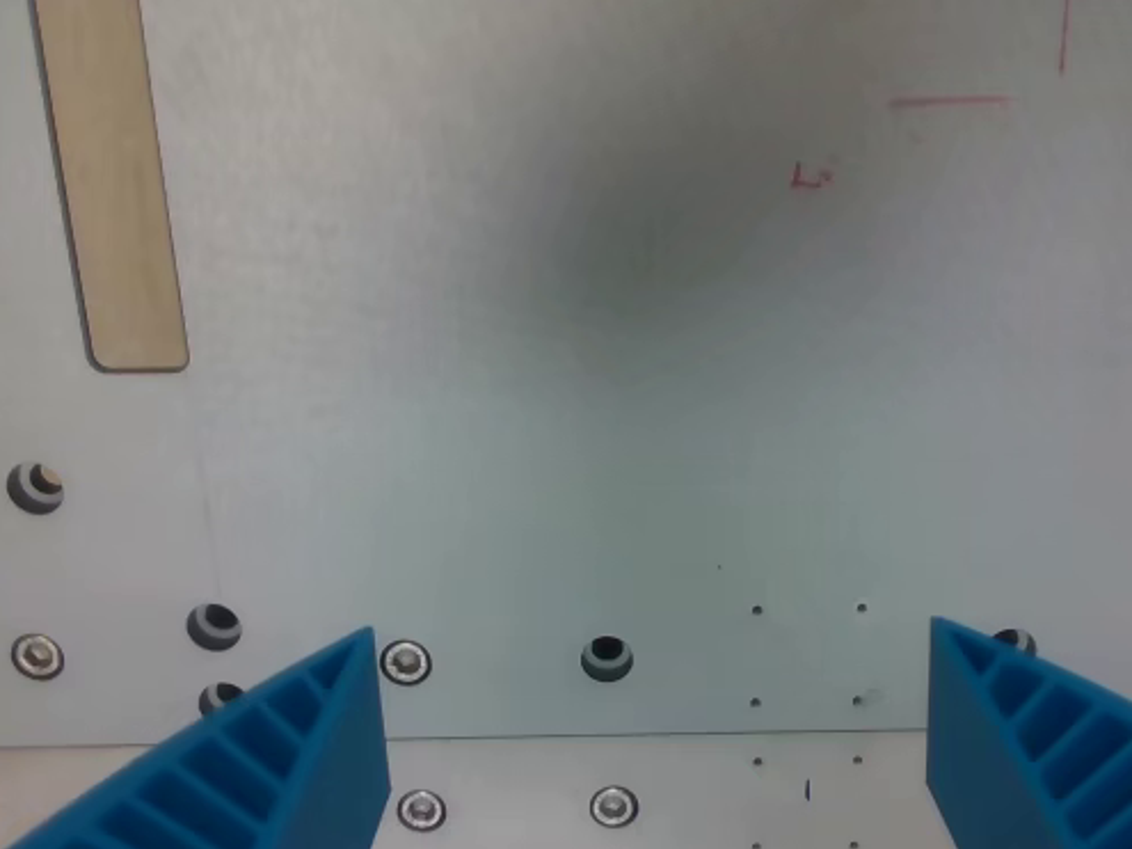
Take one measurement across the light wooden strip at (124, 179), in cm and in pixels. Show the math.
Physical size ≈ 3.1 cm
Edge pixels: (62, 189), (164, 174)
Size in the image = √((164 − 62)² + (189 − 174)²) = 103 px
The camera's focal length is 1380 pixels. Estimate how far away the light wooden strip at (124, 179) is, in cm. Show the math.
Depth = focal length × physical size / size in the image = 1380 × 3.1 / 103 = 41.5 cm
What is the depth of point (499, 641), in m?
0.479
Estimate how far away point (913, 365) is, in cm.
44.2
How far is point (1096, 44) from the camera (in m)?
0.405
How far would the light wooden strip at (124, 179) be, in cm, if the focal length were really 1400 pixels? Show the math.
Depth = focal length × physical size / size in the image = 1400 × 3.1 / 103 = 42.1 cm
